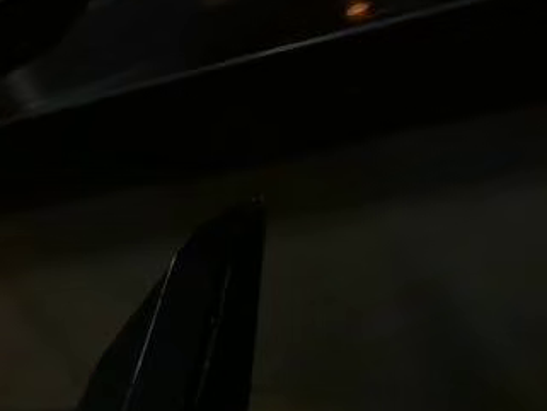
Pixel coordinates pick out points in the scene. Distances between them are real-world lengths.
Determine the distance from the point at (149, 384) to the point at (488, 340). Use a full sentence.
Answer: The direct distance between the point at (149, 384) and the point at (488, 340) works out to 357mm.
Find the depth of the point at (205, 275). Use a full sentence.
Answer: The distance from the camera to the point at (205, 275) is 88mm.
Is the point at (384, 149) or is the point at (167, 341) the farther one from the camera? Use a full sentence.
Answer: Looking at the point at (384, 149) and the point at (167, 341), the one further back is the point at (384, 149).
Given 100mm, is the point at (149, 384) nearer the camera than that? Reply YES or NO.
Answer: YES
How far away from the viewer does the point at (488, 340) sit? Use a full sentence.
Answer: The point at (488, 340) appears at a camera distance of 399mm.
